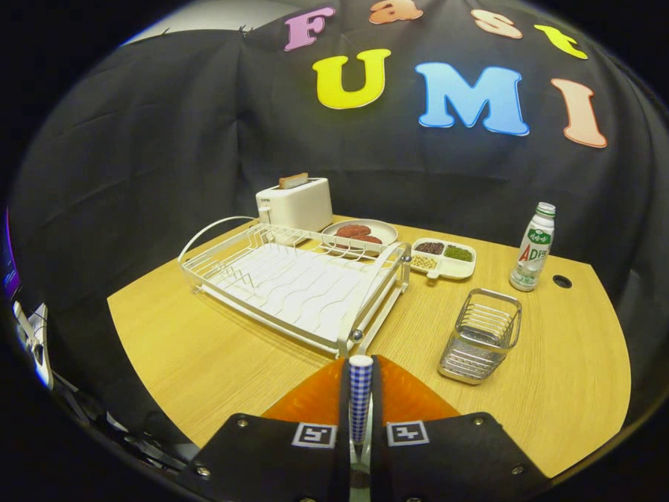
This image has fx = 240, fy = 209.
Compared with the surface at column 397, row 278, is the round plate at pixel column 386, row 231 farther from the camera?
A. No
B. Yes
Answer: B.
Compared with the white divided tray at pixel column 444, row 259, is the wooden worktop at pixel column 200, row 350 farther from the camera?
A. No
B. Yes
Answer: A.
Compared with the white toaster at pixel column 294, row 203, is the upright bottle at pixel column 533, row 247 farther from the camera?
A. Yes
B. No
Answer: B.
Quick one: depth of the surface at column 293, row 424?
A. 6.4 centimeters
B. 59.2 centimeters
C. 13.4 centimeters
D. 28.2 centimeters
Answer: A.
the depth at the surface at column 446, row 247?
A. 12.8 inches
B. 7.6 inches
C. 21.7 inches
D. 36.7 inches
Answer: C.
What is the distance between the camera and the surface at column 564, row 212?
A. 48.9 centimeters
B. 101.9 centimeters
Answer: A.
